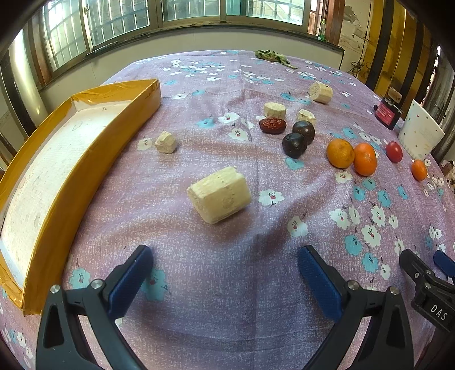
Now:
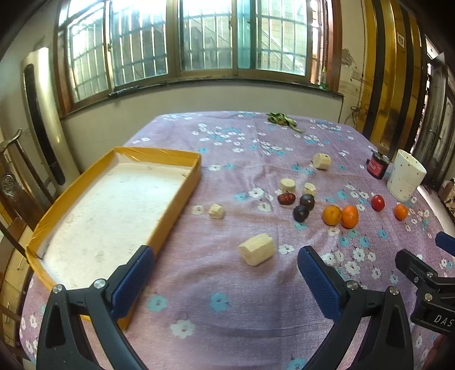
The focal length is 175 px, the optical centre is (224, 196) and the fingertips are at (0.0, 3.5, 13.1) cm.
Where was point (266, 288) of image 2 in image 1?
[231, 267]
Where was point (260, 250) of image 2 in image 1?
[220, 195]
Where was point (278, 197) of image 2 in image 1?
[260, 122]
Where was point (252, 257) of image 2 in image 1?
[205, 208]
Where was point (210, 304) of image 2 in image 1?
[141, 288]
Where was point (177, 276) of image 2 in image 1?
[101, 240]
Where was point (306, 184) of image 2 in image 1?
[301, 111]
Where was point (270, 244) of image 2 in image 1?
[239, 186]
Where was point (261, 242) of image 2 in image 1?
[222, 182]
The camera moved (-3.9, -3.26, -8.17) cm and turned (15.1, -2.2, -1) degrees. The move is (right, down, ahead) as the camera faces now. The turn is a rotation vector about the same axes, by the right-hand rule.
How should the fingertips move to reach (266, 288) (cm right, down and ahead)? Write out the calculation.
In image 1: (231, 267)
Lens distortion: too large to triangulate
Depth by eye ≈ 17.1 cm
Right of the camera ≈ 4.7 cm
Down from the camera ≈ 10.3 cm
Offset = (right, down, depth) − fingertips = (4.7, 10.3, 17.1) − (0.0, 3.5, 13.1) = (4.7, 6.8, 4.0) cm
Between the fingers? no
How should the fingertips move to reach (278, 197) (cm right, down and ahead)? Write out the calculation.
In image 1: (260, 122)
Lens distortion: too large to triangulate
Depth by eye ≈ 27.0 cm
Right of the camera ≈ 8.6 cm
Down from the camera ≈ 0.2 cm
Offset = (right, down, depth) − fingertips = (8.6, 0.2, 27.0) − (0.0, 3.5, 13.1) = (8.6, -3.3, 13.9) cm
Between the fingers? no
